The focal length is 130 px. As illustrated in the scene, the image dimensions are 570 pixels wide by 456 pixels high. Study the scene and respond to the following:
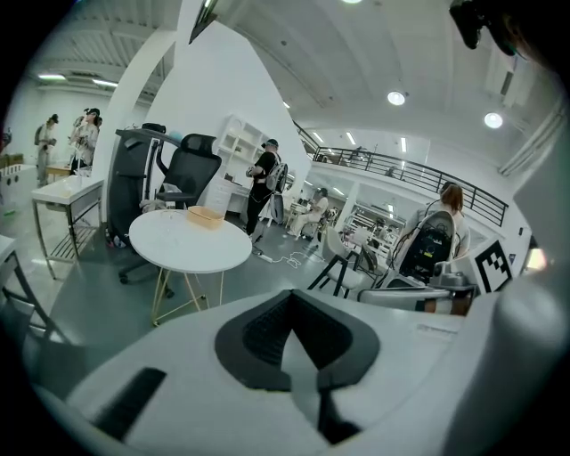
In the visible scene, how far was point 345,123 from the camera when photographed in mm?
4575

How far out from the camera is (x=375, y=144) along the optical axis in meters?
4.600

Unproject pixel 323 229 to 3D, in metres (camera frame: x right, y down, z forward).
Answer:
(0.952, 0.098, 3.533)

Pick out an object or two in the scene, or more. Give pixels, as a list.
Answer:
- container [206, 215]

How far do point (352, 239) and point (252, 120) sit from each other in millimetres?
4191

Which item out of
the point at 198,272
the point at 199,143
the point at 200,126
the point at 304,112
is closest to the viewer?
the point at 198,272

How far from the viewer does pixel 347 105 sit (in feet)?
13.377

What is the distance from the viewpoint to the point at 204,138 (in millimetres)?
895

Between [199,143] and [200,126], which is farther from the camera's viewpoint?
[200,126]

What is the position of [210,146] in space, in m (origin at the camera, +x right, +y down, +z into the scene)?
(-0.615, -0.629, 0.890)

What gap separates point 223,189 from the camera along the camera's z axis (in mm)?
2076

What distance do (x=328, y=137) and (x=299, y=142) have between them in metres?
3.194

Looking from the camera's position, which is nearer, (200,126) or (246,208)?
(200,126)

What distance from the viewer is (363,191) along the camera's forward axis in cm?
483.6

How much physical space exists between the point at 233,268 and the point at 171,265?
1.191 metres

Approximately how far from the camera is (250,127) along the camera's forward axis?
88.96 inches

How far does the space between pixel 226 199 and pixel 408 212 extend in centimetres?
581.6

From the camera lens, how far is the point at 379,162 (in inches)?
166.19
